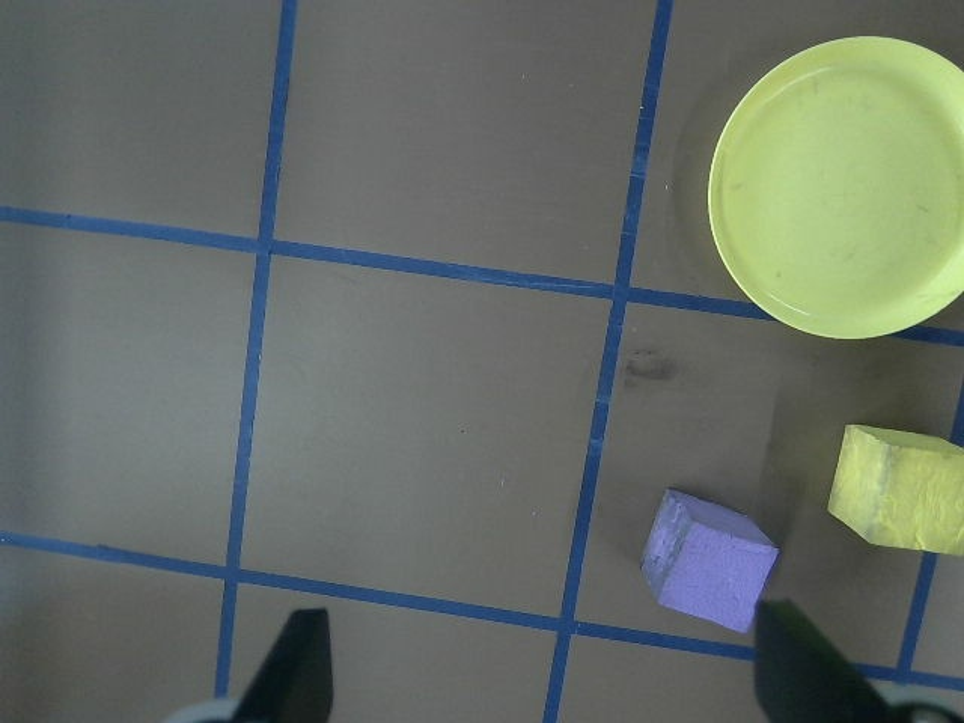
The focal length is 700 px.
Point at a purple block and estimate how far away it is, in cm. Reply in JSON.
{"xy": [710, 561], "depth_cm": 41.9}
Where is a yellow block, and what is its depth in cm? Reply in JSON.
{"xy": [901, 490], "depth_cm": 41.2}
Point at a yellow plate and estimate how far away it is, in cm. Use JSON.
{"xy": [842, 183], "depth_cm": 44.6}
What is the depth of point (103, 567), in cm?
51.3
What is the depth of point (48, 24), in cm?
46.6
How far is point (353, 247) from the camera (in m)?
0.473
